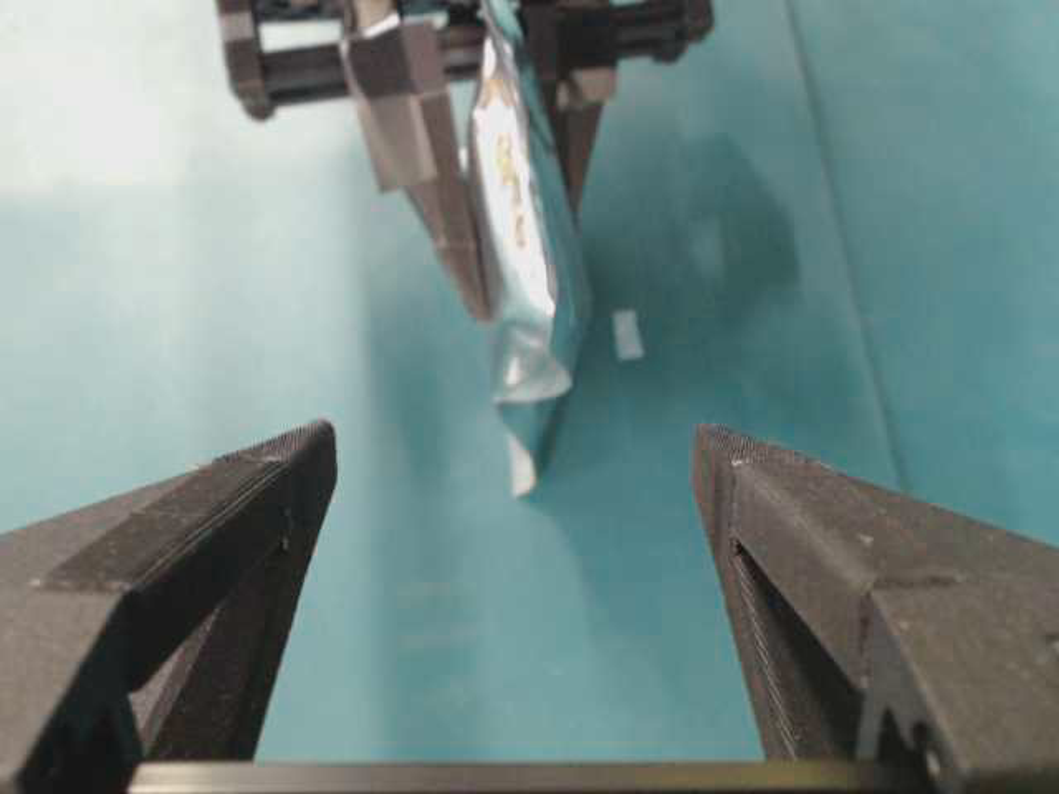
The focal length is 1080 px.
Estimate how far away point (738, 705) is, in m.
0.36
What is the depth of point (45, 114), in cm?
42.5
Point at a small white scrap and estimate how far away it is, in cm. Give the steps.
Position in the image: (626, 330)
Edges: (625, 310), (631, 360)
Apparent span = sqrt((631 - 625)**2 + (360 - 310)**2) = 50 px
True span ~ 1.9 cm
Distance from the camera = focal length * true span / apparent span = 1080 * 1.9 / 50 = 41.0 cm
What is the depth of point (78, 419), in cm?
38.8
